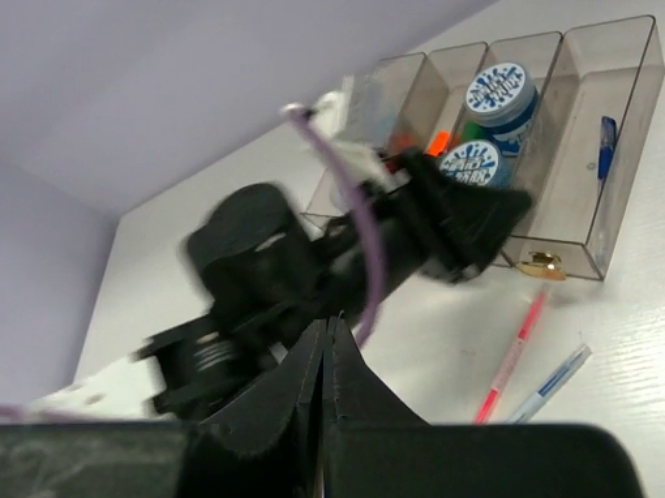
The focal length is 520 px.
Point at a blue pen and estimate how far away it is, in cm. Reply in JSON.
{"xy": [562, 373], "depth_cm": 40.5}
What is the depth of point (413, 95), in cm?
59.1
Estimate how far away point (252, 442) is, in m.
0.068
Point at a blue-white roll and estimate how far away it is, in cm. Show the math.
Location: (476, 163)
Endpoints: (443, 159), (509, 165)
Size in pixels = sqrt((509 - 443)^2 + (165 - 159)^2) = 66 px
True size: about 6.1 cm
Distance from the camera = focal length * true size / size in pixels = 520 * 6.1 / 66 = 48.1 cm
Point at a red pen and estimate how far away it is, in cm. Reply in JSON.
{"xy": [507, 365], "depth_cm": 43.5}
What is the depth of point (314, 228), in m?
0.600
